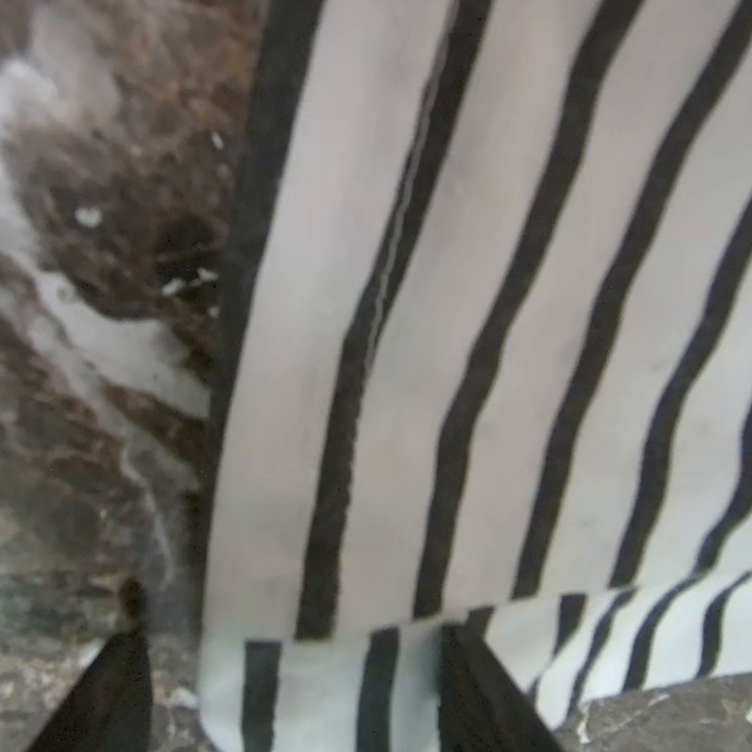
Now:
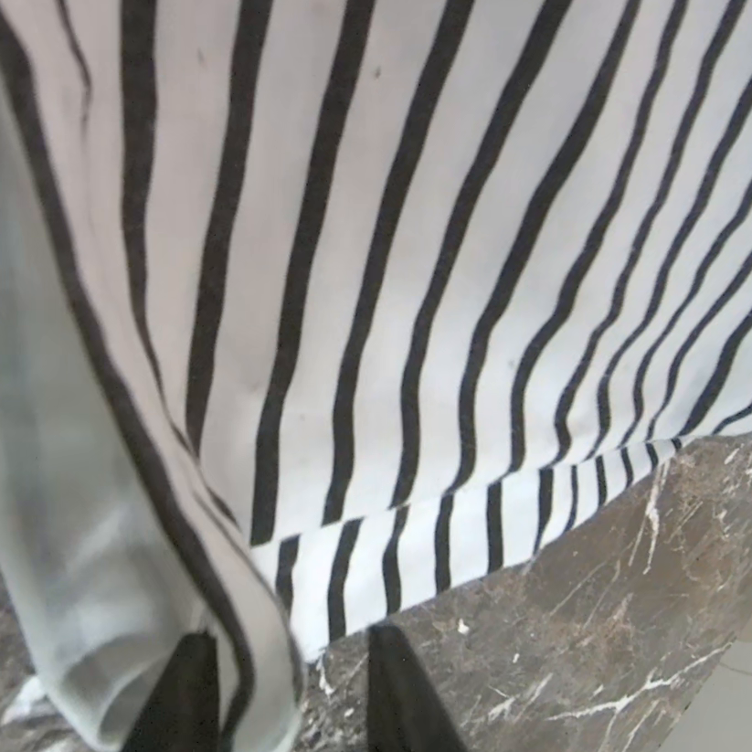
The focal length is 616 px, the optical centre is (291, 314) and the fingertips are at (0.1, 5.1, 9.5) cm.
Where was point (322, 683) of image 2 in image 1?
[580, 728]
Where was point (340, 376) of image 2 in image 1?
out of view
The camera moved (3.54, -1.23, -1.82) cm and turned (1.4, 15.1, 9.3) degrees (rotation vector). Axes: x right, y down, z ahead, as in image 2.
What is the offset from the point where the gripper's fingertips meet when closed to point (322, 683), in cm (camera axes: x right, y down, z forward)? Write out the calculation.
Match in image 1: (580, 728)
Lens distortion: small
Corrected for the turn = (580, 728) rotated by (-1.4, -15.1, -9.3) degrees = (461, 674)
Shift in x = 461 - 322 = 139 px
Pixels from centre = 461 - 291 = 170 px
Depth = (focal length × move right - pixels from centre × move ahead) / shift = (616 × 3.54 - 170 × (-1.82)) / 139 = (2180.64 - (-309.4)) / 139 = 2490.04 / 139 = 17.9 cm
Right of the camera ≈ 0.9 cm
Down from the camera ≈ 10.0 cm
Offset = (right, down, depth) - fingertips = (0.9, 10.0, 17.9) - (0.1, 5.1, 9.5) = (0.8, 4.9, 8.4) cm
Is that point where the fingertips would close? no
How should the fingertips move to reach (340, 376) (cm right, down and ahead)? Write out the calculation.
Match in image 1: out of view, so can't triangulate
Depth ≈ 12.9 cm
Right of the camera = (x - centre x) × depth / focal length = (340 - 291) × 12.9 / 616 = 1.0 cm
Down from the camera = (y - centre y) × depth / focal length = (376 - 314) × 12.9 / 616 = 1.3 cm
Offset = (right, down, depth) - fingertips = (1.0, 1.3, 12.9) - (0.1, 5.1, 9.5) = (0.9, -3.8, 3.4) cm
Is that point where the fingertips would close? no
